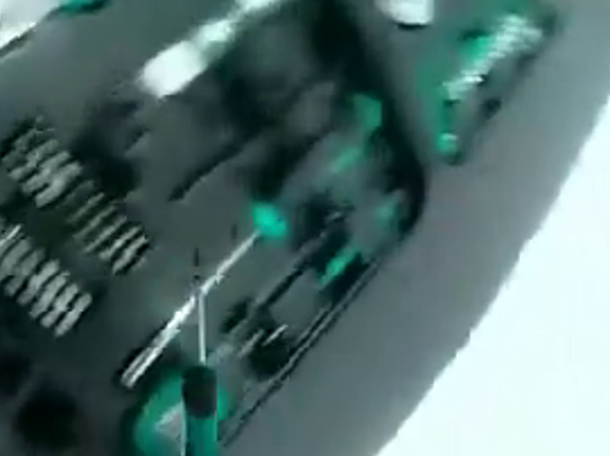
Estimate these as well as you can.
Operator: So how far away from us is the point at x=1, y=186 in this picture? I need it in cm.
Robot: Somewhere near 16.3 cm.
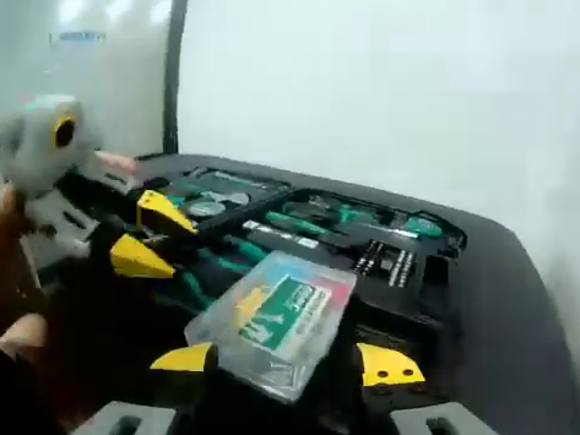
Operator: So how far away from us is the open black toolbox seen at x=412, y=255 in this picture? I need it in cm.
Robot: Somewhere near 27.6 cm.
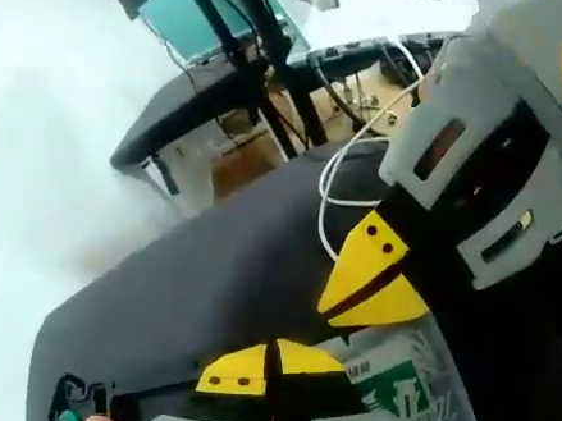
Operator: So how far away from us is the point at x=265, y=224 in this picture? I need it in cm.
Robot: Somewhere near 23.4 cm.
